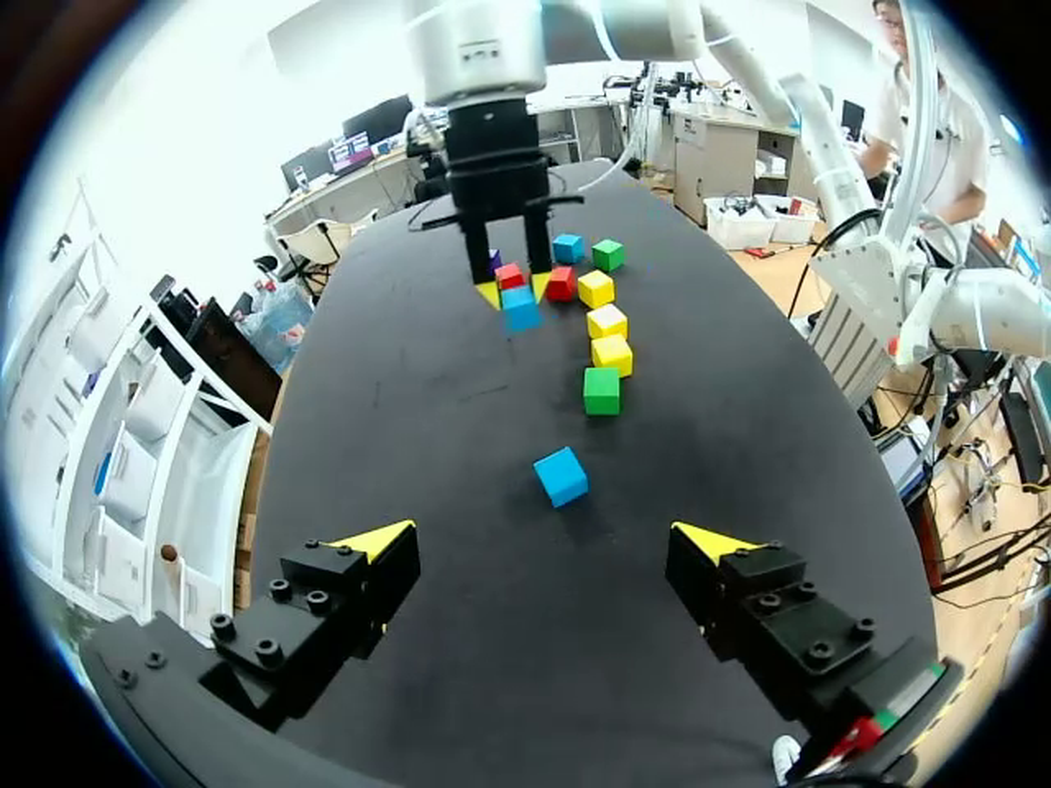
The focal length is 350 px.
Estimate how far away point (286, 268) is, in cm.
176.7
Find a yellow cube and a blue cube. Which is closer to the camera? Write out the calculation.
Yellow cube: at (611, 352), depth ≈ 30.7 cm
Blue cube: at (560, 471), depth ≈ 25.0 cm
Compare the depths: 25.0 < 30.7
Answer: blue cube
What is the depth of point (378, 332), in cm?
44.0
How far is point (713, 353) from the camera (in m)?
0.324
